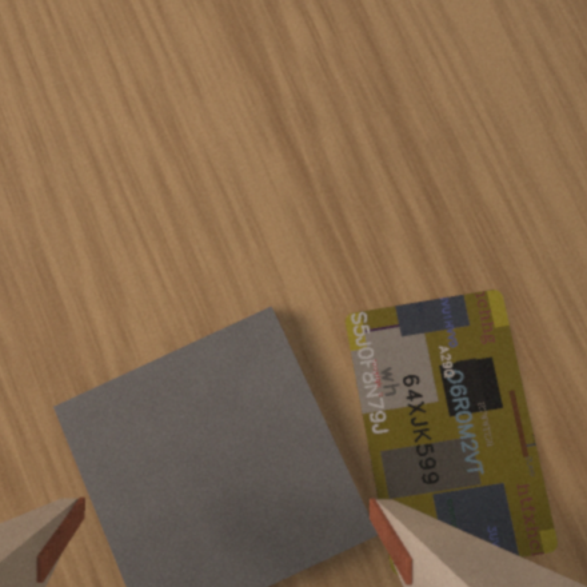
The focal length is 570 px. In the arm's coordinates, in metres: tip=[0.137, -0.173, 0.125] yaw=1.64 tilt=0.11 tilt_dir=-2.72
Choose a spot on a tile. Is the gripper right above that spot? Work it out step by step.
Tile: at (215, 466)
Where the gripper would land: (232, 480)
Gap right in the image ≈ -0.006 m
Gap up in the image ≈ 0.003 m
Image right, in the arm's axes = (cos(yaw), sin(yaw)) = (cos(1.64), sin(1.64)) = (-0.069, 0.998)
Image up, in the arm's axes = (-sin(yaw), cos(yaw)) = (-0.998, -0.069)
Move = gap right × image right + gap up × image up = -0.006 × (-0.069, 0.998) + 0.003 × (-0.998, -0.069) = (-0.003, -0.006) m
Goal = tip + move = (0.137, -0.173) + (-0.003, -0.006) = (0.134, -0.179) m
Distance to move = √((-0.003)² + (-0.006)²) = 0.007 m
Lined up (within 0.02 m)? 0.007 < 0.02, so yes
